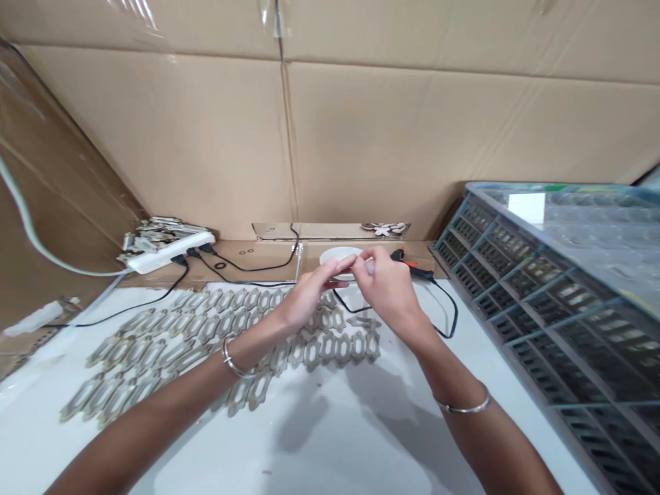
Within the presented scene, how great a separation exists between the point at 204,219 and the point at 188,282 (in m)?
0.20

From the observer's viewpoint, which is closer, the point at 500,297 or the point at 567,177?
the point at 500,297

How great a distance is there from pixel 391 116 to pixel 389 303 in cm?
40.2

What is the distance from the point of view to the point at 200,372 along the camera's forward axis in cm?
22.0

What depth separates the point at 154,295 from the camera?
44.2 cm

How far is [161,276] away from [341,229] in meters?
0.48

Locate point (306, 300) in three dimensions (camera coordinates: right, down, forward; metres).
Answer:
(-0.024, 0.071, 0.220)

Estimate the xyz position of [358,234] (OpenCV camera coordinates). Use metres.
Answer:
(0.088, -0.055, 0.654)

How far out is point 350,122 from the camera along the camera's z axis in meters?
0.37

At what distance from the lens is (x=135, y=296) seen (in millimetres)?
439

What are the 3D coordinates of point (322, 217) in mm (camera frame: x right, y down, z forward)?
(-17, -101, 550)

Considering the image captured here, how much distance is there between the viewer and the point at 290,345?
0.36m

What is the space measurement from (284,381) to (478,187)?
579 mm

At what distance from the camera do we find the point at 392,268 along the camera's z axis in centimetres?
24.3

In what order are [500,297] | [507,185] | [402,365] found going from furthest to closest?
1. [507,185]
2. [500,297]
3. [402,365]

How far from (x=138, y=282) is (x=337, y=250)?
0.43m

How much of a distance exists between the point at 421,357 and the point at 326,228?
0.53m

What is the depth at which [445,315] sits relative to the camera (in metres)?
0.42

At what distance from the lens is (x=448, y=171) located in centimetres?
45.0

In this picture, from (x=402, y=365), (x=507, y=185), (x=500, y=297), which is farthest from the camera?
(x=507, y=185)

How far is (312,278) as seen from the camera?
227 millimetres

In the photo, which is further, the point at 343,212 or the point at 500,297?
the point at 343,212

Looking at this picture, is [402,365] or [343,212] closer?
[402,365]
